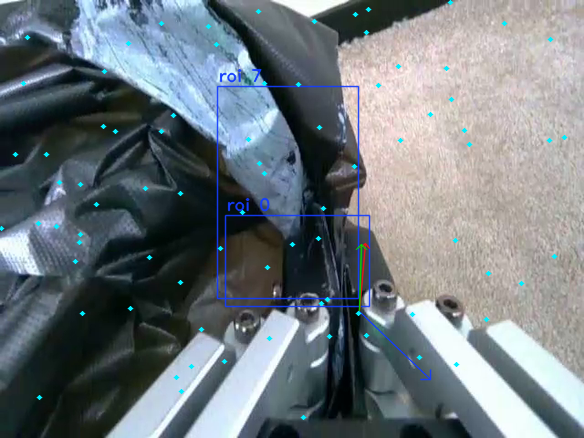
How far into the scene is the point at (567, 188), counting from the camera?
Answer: around 32.6 centimeters
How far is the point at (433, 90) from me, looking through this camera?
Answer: around 42.3 centimeters
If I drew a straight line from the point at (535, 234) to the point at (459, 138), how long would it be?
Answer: around 12.1 centimeters
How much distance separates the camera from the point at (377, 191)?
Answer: around 37.9 centimeters
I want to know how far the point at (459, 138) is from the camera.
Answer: around 38.3 centimeters
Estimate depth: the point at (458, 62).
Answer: around 43.2 centimeters
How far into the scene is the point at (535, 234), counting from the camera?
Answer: around 31.5 centimeters
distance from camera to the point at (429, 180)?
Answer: around 36.9 centimeters
